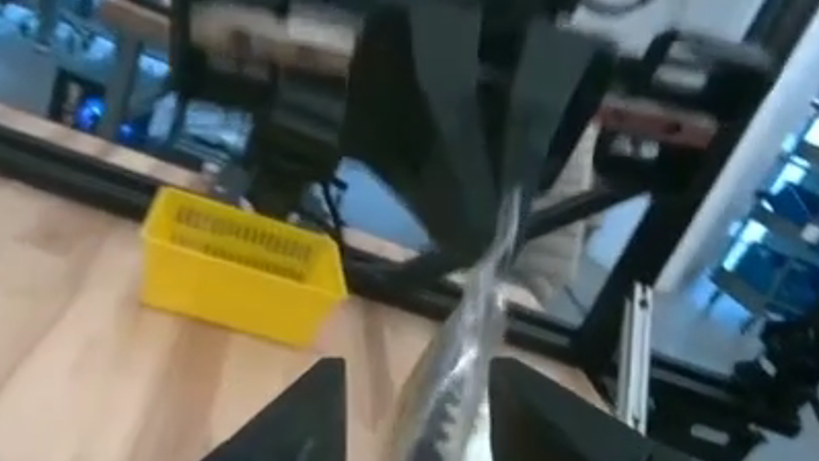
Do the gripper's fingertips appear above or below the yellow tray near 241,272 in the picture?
Below.
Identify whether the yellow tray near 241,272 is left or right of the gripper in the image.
Left.
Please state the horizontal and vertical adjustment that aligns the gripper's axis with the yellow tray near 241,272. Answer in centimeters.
10.0 centimeters to the left, 10.9 centimeters down.
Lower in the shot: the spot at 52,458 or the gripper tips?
The spot at 52,458.
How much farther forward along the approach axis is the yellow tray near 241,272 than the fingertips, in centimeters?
35.0 centimeters.
